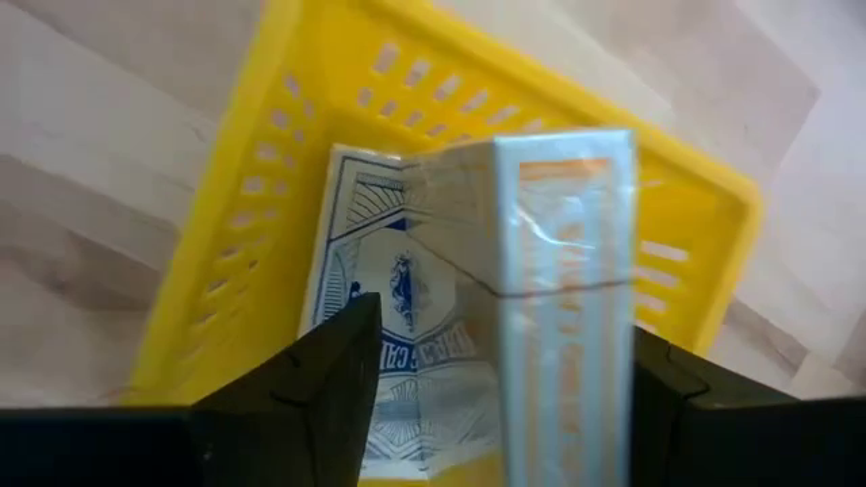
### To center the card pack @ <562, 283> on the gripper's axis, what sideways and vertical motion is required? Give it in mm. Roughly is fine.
6 right, 31 up

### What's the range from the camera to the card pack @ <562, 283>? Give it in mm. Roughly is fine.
55

